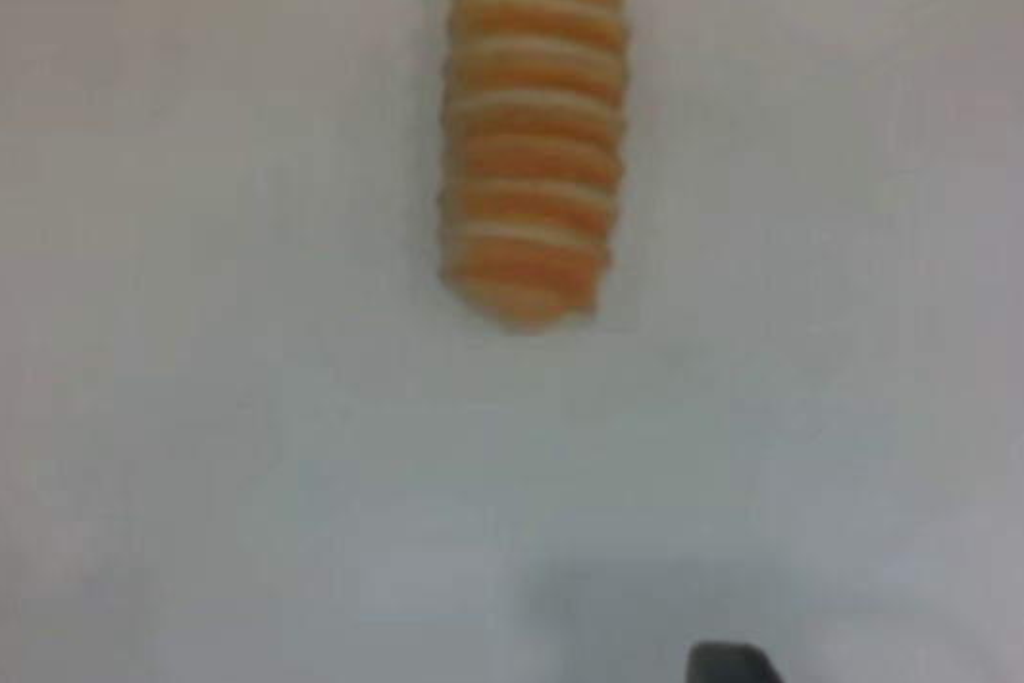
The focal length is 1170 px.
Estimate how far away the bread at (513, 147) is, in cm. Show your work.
True span ~ 6.0 cm
Edges: (444, 146), (621, 150)
Apparent span = sqrt((621 - 444)**2 + (150 - 146)**2) = 177 px
Depth = focal length * true span / apparent span = 1170 * 6.0 / 177 = 39.7 cm
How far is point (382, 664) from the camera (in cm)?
40.2
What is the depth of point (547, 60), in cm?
39.0
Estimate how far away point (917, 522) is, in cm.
41.1
